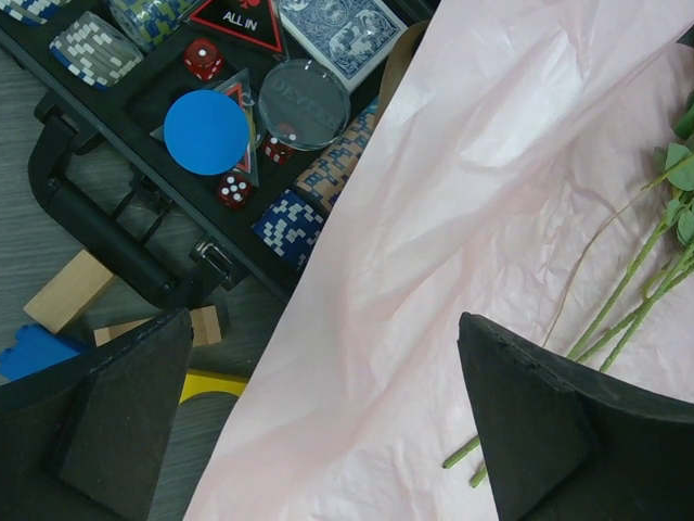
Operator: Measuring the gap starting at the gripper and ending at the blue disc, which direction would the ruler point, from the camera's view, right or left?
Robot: Left
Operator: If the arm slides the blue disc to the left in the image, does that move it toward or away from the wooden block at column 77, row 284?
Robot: Toward
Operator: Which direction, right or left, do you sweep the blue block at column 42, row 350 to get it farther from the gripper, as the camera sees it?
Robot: Left
